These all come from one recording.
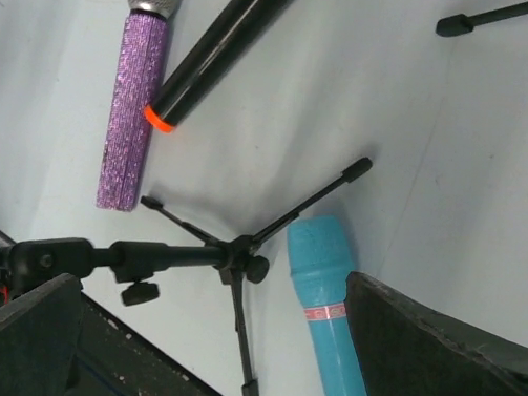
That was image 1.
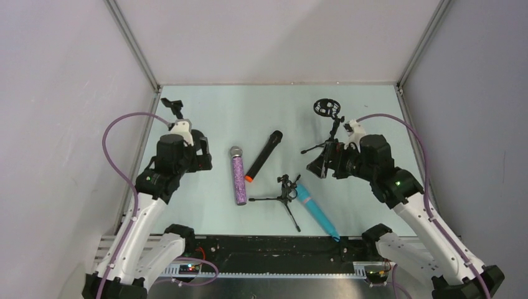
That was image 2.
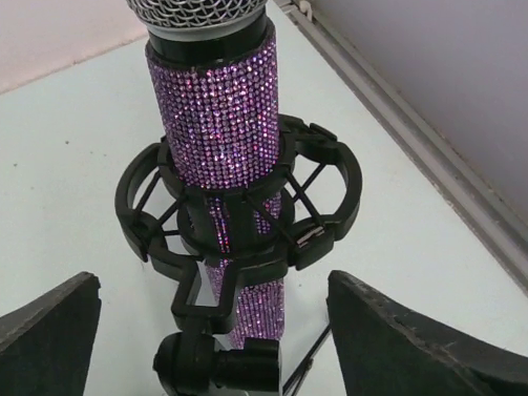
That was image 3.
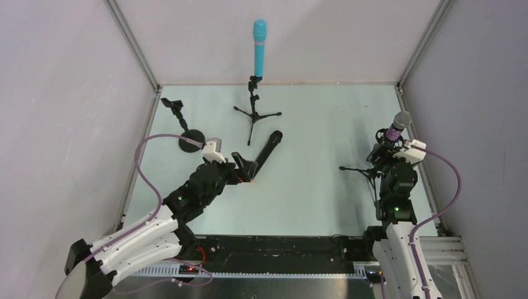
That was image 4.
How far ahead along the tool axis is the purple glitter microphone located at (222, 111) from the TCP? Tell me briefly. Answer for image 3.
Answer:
About 3.6 centimetres.
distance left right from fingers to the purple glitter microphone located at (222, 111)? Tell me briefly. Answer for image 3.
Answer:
Just about 0.3 centimetres right.
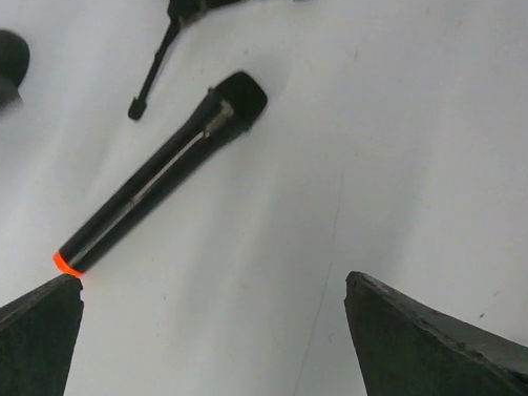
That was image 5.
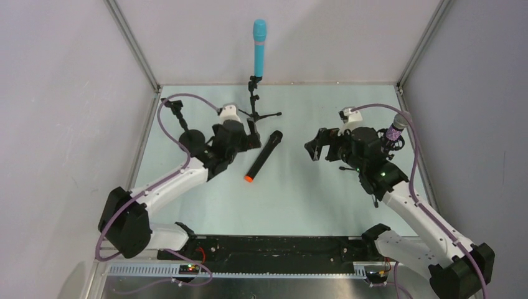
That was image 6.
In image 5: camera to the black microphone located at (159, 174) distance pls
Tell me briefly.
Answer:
The black microphone located at (159, 174) sits about 39.6 centimetres away.
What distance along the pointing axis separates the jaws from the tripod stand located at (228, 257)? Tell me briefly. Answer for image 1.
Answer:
Around 11.8 centimetres to go.
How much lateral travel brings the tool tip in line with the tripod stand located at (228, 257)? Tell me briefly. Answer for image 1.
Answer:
Roughly 1.1 centimetres right for the tripod stand located at (228, 257).
